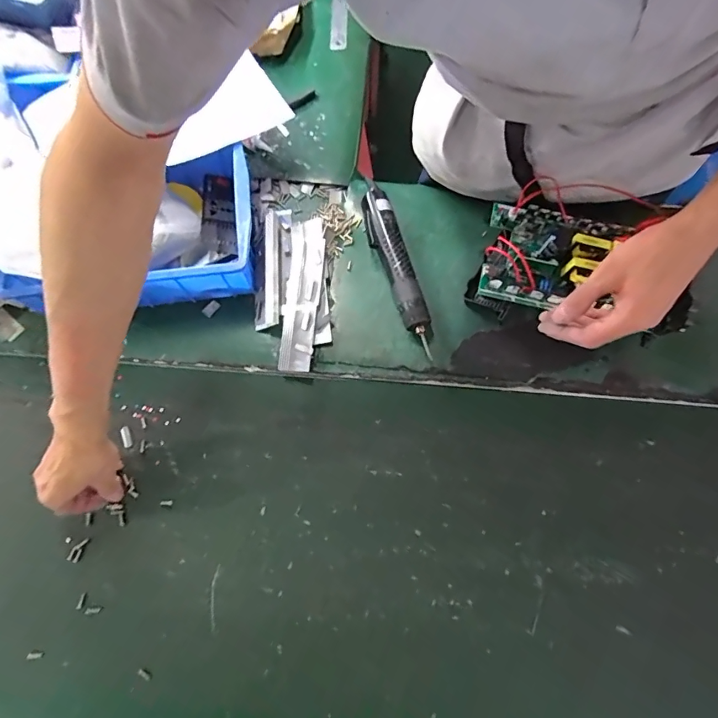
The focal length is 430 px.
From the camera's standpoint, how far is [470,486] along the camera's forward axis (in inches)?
20.19

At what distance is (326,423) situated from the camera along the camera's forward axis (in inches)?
21.05

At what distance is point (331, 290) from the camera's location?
576 millimetres

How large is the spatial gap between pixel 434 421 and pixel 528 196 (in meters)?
0.294

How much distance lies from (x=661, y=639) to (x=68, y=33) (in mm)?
1102

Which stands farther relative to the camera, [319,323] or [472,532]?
[319,323]

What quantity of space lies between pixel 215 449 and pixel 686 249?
1.662 feet

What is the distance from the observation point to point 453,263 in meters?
0.578

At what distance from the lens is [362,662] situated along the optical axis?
460mm

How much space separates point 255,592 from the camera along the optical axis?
483mm

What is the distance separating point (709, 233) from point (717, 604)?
1.676 feet

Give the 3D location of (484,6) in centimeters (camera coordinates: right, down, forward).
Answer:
(7.1, -19.9, 24.5)

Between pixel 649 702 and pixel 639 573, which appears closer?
pixel 639 573

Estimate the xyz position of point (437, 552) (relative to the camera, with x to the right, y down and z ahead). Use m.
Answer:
(0.089, 0.219, 0.492)

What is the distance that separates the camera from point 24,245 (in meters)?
0.605

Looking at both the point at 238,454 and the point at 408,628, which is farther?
the point at 238,454

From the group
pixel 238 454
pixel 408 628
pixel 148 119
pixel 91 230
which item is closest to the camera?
pixel 148 119

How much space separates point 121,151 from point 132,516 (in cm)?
39.8

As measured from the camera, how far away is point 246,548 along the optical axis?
0.494 meters

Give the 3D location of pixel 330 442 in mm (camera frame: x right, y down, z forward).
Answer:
(-35, 101, 527)

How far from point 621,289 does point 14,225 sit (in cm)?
73.3

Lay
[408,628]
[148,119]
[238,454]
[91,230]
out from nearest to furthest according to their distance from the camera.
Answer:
[148,119]
[91,230]
[408,628]
[238,454]

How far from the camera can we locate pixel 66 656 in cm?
46.0
